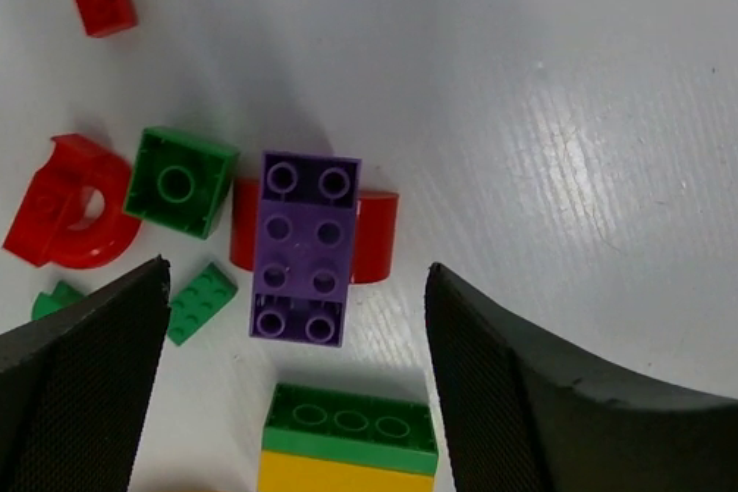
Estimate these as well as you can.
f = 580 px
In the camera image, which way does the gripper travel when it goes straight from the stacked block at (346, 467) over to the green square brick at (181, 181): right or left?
left
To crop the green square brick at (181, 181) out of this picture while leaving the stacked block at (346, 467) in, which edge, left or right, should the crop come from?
left
